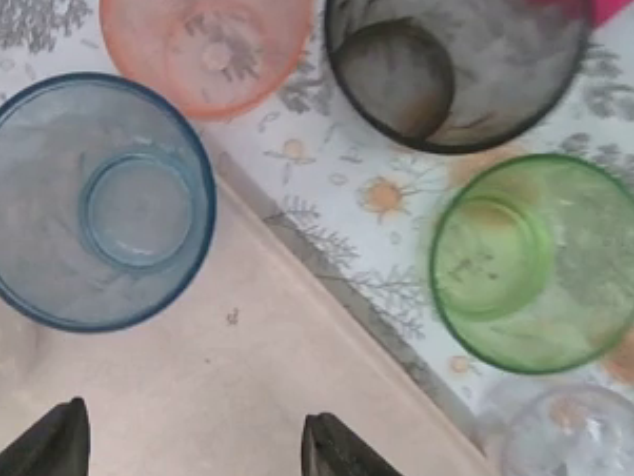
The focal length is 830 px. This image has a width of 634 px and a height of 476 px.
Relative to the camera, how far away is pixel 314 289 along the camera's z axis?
0.405 meters

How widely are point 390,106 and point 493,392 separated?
14.8 centimetres

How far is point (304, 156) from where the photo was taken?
0.408 metres

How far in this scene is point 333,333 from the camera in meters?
0.408

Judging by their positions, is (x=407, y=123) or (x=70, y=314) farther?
(x=407, y=123)

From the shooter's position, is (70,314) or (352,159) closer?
(70,314)

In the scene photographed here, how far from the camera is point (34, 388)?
0.396 meters

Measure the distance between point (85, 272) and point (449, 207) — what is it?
0.449ft

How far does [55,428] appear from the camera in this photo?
0.124 metres

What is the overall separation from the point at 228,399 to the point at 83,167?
0.540 feet

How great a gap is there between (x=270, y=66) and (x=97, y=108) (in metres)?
0.148

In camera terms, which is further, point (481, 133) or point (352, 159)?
point (352, 159)

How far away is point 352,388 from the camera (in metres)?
0.409

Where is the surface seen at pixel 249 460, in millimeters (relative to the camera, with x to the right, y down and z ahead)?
(-34, 111, 405)

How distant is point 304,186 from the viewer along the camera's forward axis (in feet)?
1.339

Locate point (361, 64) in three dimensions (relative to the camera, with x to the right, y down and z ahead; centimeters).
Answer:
(1.9, -8.1, 40.6)

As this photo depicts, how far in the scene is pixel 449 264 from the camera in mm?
412

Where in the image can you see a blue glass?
[89,201]
